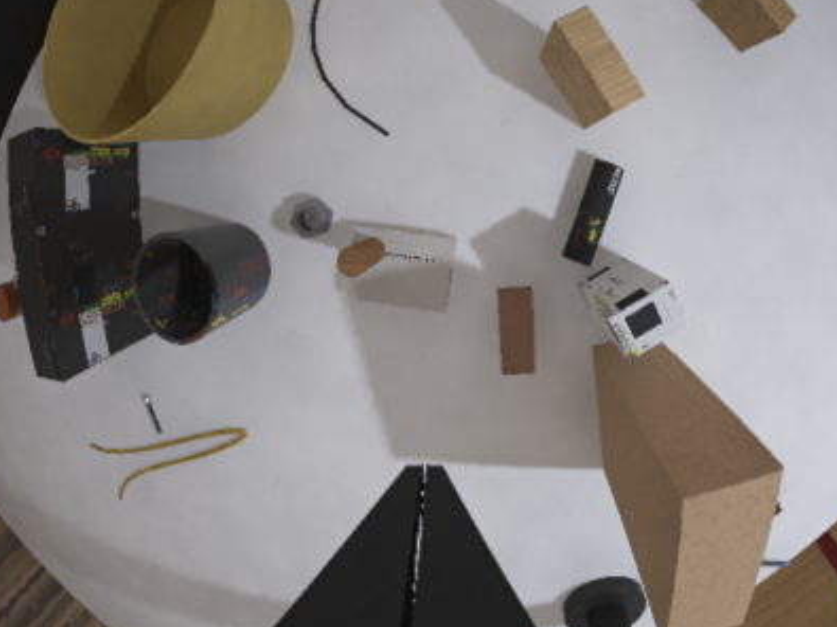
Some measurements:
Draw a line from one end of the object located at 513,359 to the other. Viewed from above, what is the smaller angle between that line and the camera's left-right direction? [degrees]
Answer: 84°
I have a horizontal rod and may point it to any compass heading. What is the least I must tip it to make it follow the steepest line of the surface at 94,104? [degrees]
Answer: 86°
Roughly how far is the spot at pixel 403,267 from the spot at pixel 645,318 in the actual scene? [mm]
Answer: 160 mm
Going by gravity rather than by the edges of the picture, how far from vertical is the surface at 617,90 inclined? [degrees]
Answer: 89°
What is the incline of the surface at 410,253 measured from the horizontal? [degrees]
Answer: 0°
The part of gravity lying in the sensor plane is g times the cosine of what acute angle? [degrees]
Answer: 72°
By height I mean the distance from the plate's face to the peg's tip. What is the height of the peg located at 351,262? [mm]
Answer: 51 mm
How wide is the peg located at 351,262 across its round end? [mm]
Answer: 18 mm
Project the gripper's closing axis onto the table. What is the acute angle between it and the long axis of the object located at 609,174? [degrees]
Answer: 72°
